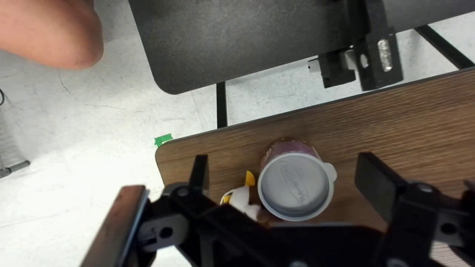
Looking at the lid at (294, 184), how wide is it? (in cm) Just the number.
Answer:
6.1
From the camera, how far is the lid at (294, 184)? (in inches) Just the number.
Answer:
9.3
